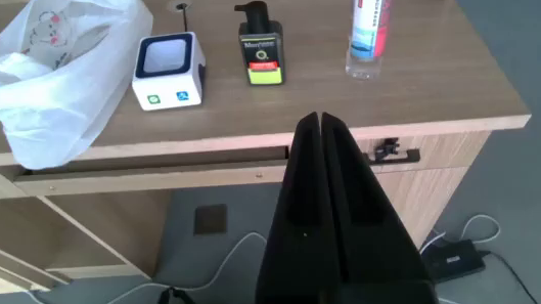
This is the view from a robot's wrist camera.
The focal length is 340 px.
1. Judging by the image, how wide do you think the dark pump bottle is, in metres? Format: JSON
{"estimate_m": 0.063}
2. Can you see whether the dark pump bottle or the bag is farther from the camera? Format: JSON
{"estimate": "bag"}
3. Can you estimate how far the dark pump bottle is from the white barcode scanner, in metres? Format: JSON
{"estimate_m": 0.146}
